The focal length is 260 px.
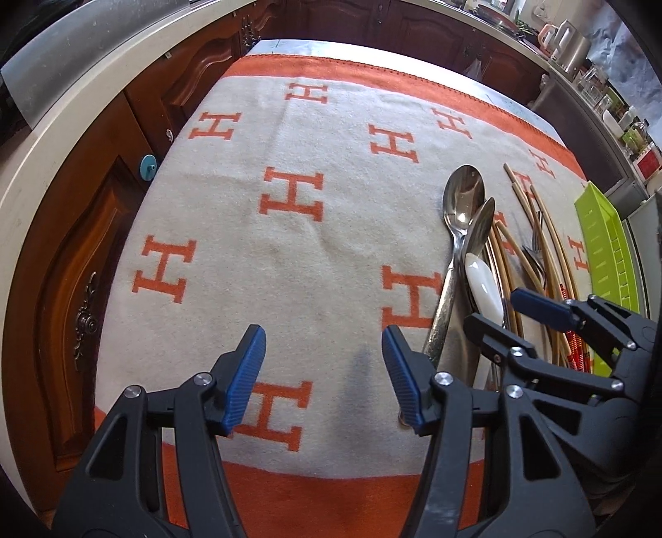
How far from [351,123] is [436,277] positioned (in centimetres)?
16.4

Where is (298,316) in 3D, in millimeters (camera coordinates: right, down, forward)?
(-15, 34, 149)

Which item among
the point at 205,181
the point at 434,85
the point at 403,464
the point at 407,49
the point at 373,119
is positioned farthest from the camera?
the point at 407,49

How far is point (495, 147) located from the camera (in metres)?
0.242

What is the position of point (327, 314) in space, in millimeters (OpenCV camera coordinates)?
(2, 33, 151)

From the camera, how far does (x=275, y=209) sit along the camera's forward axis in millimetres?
176

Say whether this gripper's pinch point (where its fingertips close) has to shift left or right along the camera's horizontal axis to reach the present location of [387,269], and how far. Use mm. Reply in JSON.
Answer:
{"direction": "right", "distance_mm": 42}

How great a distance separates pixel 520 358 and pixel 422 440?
0.281 feet

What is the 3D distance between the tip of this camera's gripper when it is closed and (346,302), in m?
0.029

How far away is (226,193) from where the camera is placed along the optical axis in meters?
0.178

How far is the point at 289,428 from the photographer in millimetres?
122

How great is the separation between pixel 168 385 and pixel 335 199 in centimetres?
17.3

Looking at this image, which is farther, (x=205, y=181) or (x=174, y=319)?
(x=205, y=181)

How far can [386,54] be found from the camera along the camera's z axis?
325 mm

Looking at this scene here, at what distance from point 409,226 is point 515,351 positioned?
118 millimetres

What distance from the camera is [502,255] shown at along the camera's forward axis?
17.8cm

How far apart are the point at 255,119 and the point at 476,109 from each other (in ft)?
1.015

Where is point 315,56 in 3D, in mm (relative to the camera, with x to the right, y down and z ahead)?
(-12, -308, 294)

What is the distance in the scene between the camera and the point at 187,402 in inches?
2.40

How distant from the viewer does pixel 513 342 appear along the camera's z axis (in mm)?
98

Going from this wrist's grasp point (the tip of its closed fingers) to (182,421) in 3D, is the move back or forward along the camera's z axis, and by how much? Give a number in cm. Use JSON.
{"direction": "back", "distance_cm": 7.8}

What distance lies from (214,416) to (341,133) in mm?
229

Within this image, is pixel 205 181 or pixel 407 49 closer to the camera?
pixel 205 181

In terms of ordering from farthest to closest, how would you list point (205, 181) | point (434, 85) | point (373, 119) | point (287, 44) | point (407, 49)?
point (407, 49) > point (287, 44) > point (434, 85) > point (373, 119) > point (205, 181)

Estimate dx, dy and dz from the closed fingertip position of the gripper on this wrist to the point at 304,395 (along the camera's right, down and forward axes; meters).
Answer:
(-0.011, 0.043, 0.000)

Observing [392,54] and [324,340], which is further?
[392,54]

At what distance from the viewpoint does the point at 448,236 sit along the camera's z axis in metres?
0.181
